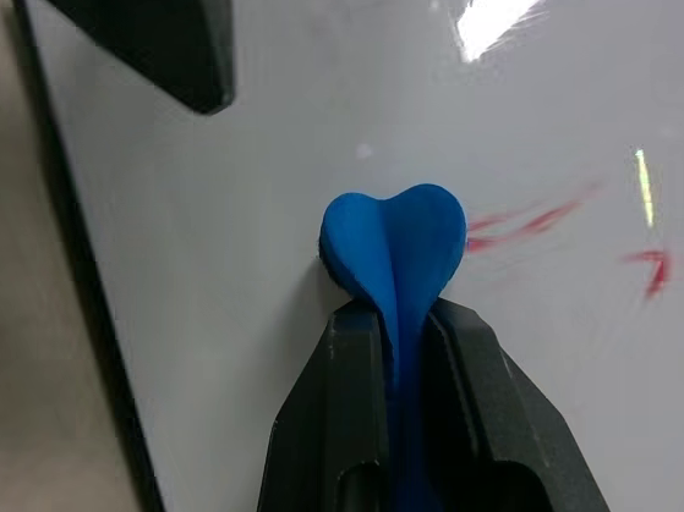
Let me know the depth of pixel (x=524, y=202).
111 millimetres
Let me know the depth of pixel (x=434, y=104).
120 millimetres
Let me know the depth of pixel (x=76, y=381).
115 millimetres
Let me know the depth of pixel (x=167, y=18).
79 millimetres
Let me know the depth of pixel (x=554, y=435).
62 millimetres
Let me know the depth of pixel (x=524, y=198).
111 millimetres
